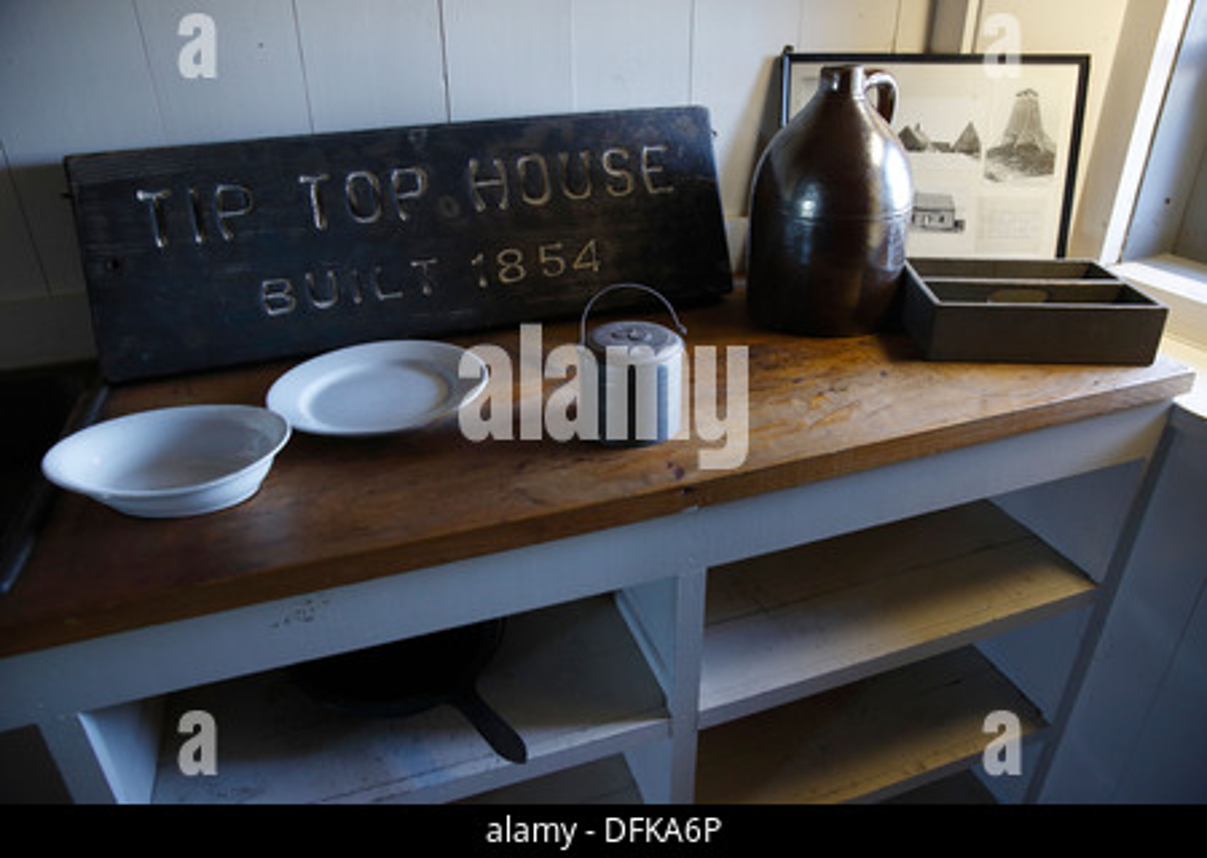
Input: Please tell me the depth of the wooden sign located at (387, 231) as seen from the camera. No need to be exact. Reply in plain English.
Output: Around 1.3 m.
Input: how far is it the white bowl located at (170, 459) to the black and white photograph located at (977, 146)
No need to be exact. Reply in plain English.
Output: Best guess: 1.2 m.
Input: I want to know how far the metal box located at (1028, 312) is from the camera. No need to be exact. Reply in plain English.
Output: Roughly 1.3 m.
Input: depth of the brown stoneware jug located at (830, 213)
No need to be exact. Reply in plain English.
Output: Approximately 1.3 m.
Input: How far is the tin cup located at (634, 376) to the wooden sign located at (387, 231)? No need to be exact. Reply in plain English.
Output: Estimated: 0.4 m.
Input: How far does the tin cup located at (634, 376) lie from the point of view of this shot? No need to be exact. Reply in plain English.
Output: 1.1 m from the camera.
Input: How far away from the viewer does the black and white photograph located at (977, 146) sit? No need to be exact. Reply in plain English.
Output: Close to 1.6 m.
